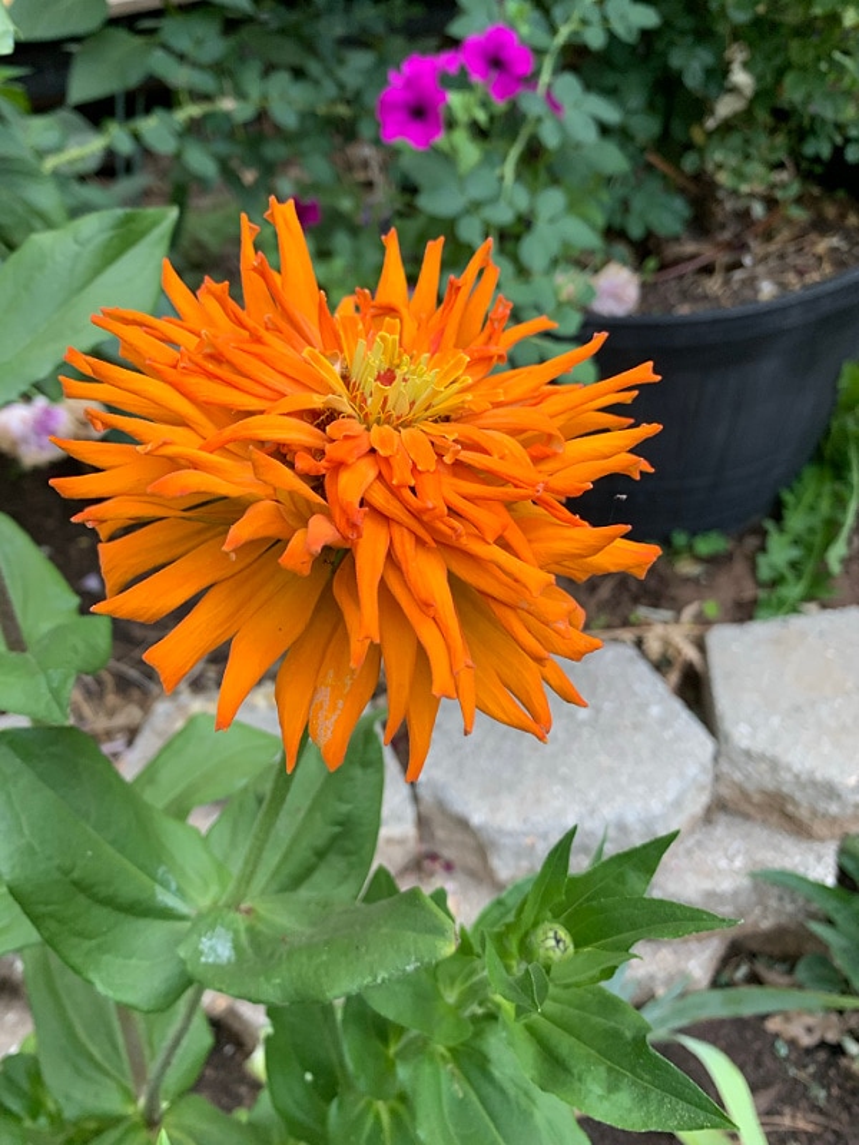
**Edge to edge, how wide is the purple petunia flower at (413, 103)? A rough figure will do. Don't use digits.**
Five centimetres

**distance from camera to the gray stone paver at (569, 773)? A rough figure will do. Don't use digits.**
One hundred five centimetres

**What's the camera's distance to the purple petunia flower at (413, 103)? A rough figure will do. Don't use digits.**
One hundred two centimetres

